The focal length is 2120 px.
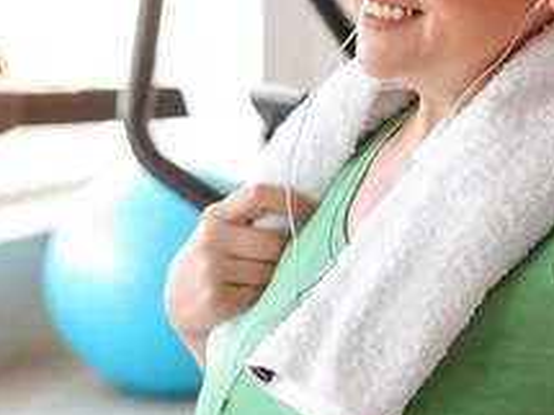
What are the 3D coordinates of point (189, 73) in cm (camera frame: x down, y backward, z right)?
(-36, -562, -23)

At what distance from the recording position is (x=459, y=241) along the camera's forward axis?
151 cm

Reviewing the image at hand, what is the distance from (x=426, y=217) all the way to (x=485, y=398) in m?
0.14

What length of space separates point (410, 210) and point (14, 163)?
3.81m

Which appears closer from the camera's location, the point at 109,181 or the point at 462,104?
the point at 462,104

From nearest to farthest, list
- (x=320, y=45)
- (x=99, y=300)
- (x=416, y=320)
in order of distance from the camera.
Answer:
1. (x=416, y=320)
2. (x=99, y=300)
3. (x=320, y=45)

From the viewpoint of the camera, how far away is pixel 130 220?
442cm

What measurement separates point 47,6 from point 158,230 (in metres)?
1.16

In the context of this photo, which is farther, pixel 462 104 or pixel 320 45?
pixel 320 45

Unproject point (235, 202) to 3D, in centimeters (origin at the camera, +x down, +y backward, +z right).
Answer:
(0, -177, -3)

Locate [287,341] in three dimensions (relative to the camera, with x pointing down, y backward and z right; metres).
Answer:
(0.10, -1.57, 0.01)

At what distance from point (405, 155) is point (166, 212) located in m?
2.73

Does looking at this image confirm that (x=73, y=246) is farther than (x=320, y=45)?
No

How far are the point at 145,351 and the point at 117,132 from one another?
1296 millimetres

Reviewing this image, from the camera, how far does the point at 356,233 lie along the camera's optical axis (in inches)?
64.5

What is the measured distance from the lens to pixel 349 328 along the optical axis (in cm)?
154

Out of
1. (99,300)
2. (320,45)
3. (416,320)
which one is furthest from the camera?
(320,45)

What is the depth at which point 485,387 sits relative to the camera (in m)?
1.50

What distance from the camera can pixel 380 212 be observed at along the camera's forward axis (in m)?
1.61

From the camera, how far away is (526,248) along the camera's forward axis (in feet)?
4.94

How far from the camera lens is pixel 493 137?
5.08ft

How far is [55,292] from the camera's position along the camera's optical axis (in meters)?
4.51

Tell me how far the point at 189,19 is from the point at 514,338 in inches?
166
